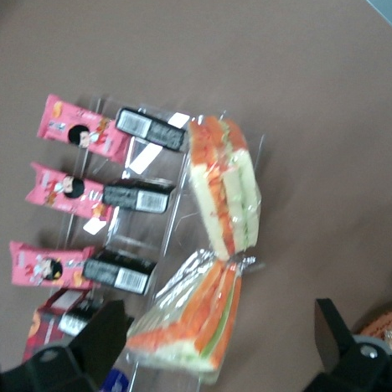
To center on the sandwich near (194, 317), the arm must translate left.
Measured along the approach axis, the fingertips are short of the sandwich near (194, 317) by 11.2 cm.
